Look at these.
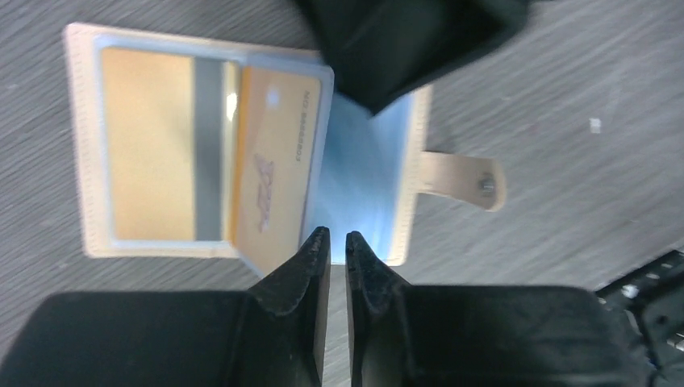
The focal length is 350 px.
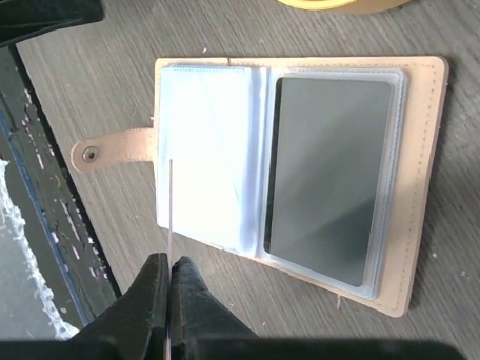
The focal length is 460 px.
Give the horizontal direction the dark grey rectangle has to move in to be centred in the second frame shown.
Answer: left
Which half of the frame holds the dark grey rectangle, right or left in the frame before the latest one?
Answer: left
